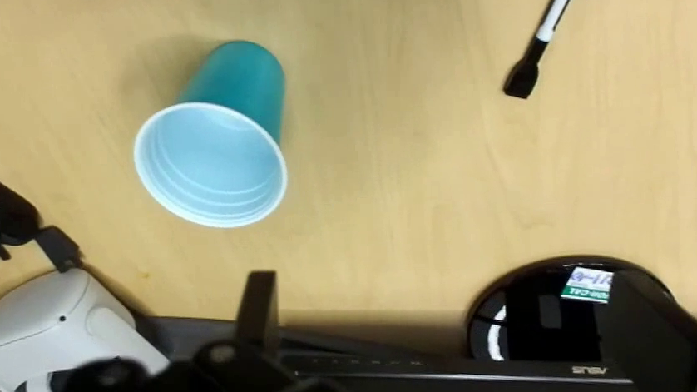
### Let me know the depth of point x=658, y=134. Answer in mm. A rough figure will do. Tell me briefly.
Maybe 482 mm.

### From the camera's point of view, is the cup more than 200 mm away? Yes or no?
yes

